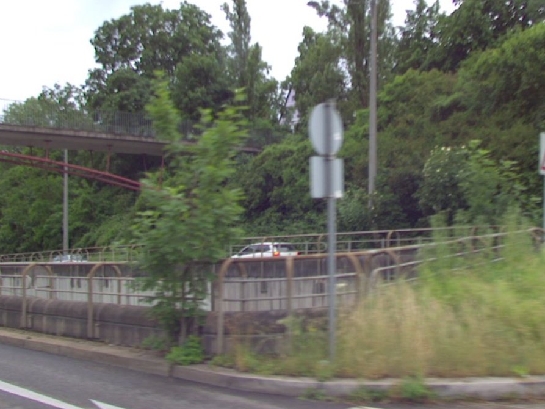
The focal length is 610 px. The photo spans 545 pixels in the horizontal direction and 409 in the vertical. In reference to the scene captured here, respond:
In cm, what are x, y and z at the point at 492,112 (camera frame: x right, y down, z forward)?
(1022, -415, 2842)

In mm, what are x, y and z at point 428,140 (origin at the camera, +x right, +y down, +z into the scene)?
(7459, -2914, 29163)

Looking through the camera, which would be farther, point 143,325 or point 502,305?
point 143,325

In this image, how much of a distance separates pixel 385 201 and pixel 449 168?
3.06 m

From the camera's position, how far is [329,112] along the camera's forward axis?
695 cm

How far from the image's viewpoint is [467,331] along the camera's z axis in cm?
661

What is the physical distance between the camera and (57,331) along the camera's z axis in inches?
414

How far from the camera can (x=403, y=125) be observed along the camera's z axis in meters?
31.0

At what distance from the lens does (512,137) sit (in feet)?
79.0

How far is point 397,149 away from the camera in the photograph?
95.1 ft

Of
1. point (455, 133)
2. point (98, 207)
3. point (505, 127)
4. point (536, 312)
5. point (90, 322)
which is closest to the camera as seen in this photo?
point (536, 312)

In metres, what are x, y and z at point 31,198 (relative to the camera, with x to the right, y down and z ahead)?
(-25.11, -0.56, 63.93)

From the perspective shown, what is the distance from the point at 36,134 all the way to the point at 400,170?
59.1ft

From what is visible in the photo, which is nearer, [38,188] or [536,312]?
[536,312]

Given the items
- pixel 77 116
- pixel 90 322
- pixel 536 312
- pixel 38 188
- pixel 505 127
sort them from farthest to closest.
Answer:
pixel 77 116 > pixel 38 188 > pixel 505 127 > pixel 90 322 > pixel 536 312

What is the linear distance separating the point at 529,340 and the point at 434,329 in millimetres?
1016

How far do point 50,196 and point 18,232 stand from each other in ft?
24.2

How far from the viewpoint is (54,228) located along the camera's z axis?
180 feet

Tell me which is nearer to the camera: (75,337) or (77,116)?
(75,337)

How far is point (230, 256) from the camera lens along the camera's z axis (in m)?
7.85

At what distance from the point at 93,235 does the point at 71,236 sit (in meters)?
5.88

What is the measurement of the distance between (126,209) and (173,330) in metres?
45.4

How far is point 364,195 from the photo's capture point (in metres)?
26.5
